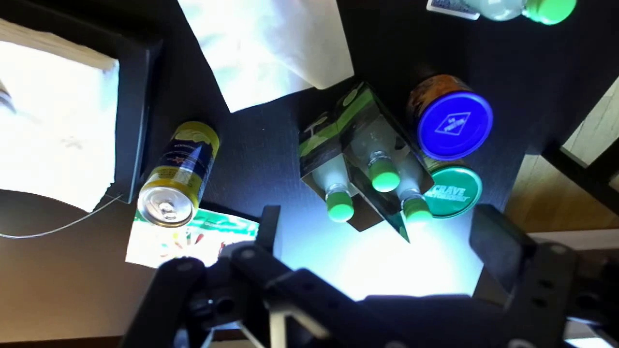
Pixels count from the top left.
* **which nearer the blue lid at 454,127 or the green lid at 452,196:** the blue lid
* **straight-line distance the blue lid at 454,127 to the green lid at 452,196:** 4.2 inches
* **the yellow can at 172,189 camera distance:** 13.5 inches
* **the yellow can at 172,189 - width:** 2.1 inches
